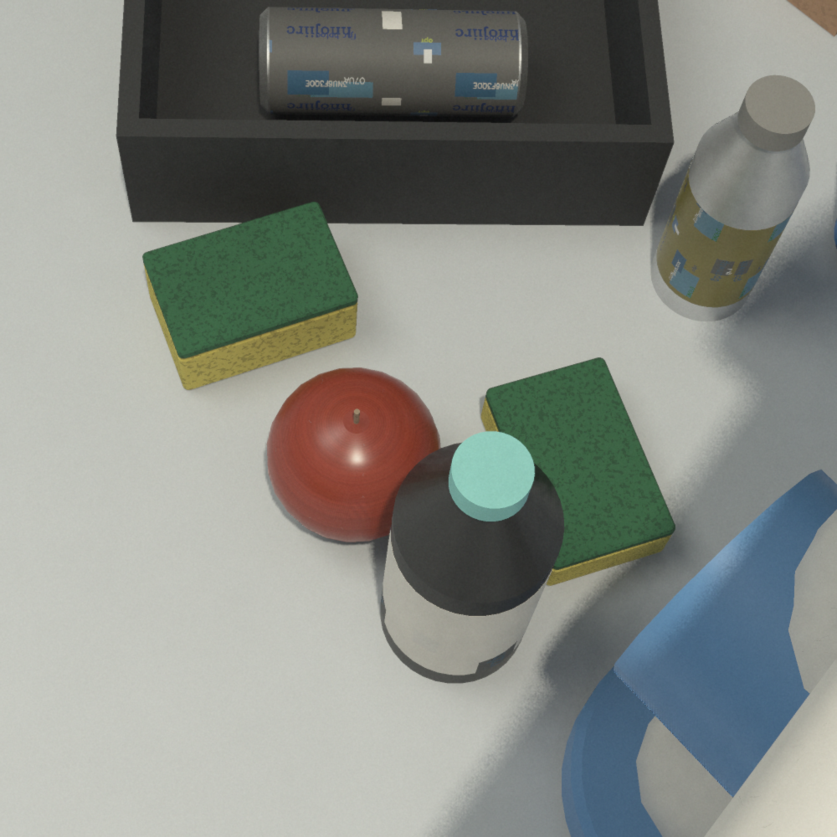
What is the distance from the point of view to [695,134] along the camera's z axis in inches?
32.92

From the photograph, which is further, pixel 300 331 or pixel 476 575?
pixel 300 331

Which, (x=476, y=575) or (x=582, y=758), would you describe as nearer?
(x=476, y=575)

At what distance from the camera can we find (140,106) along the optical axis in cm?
73.5

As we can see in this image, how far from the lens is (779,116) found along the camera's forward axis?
663mm

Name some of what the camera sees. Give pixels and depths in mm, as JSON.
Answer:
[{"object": "sponge", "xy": [586, 464], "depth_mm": 721}, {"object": "can", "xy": [392, 62], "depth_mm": 781}]

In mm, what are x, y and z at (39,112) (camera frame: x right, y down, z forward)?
(-196, -158, 816)

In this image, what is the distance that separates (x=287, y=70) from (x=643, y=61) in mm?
174

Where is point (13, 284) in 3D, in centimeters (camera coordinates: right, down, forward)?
(-19.9, -6.6, 77.4)

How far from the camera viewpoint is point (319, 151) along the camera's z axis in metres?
0.740

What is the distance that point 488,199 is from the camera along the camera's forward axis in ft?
2.569

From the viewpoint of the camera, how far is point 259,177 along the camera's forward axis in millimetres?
759

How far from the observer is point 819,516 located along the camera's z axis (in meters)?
0.505

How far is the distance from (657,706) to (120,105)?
1.268ft

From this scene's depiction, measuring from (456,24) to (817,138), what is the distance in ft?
0.677

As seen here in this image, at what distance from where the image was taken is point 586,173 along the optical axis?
76.4 cm

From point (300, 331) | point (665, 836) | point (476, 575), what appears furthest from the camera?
point (300, 331)

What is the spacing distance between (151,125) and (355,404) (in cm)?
16.8
